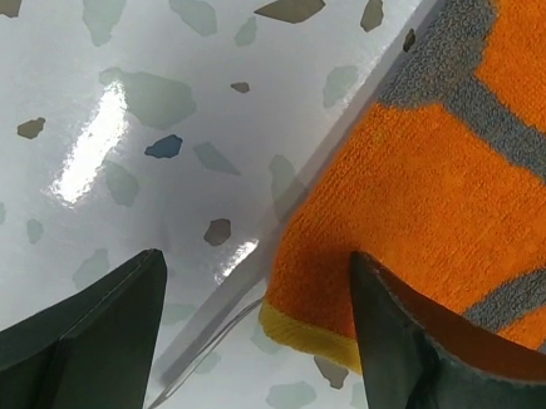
Where along the depth axis is point [535, 116], counting from the camera? No need to be exact. Spell it out.

One hundred forty-one millimetres.

Give the depth of point [532, 313] relative to the camera. No need to be exact. Spell it out.

One hundred sixty-six millimetres.

Say the depth of point [488, 44]. No need to be exact. Spell it out.

One hundred thirty-three millimetres.

What's the depth to point [349, 242]? No need to be exact. Spell it out.

One hundred fifty-three millimetres.

Depth check: which is nearer the camera, point [414, 390] or point [225, 183]?

Point [414, 390].

how far is point [535, 116] from point [532, 313] in real life
No need to be exact. Spell it out.

Sixty-nine millimetres.

How far is point [225, 183] away from point [488, 44]? No need to be exact. Spell it out.

Eighty-six millimetres.

Estimate depth: point [466, 260]. No need to be exact. Spell it out.

One hundred fifty-seven millimetres.

